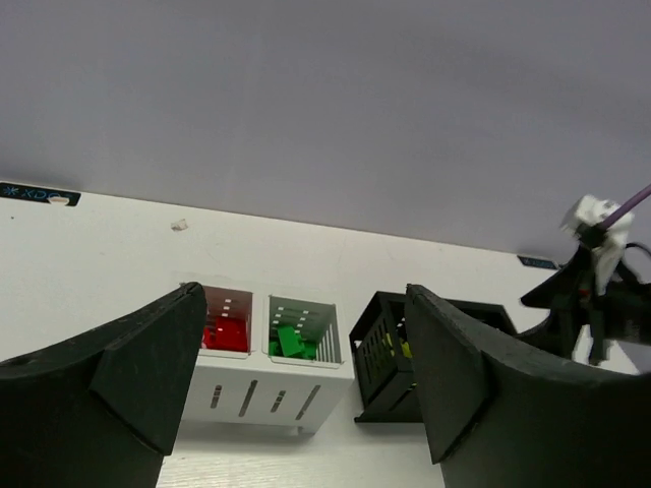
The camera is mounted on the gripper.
Would the gripper still be short of the black container at (385, 370) after advancing 0.05 m in the direction it points? Yes or no?
Answer:
yes
how far do the fingers have to go forward to get to the white container at (254, 386)
Answer in meters. Number only.
Answer:
0.056
Should you shift left or right to be lined up with the black container at (385, 370)?
Answer:
right
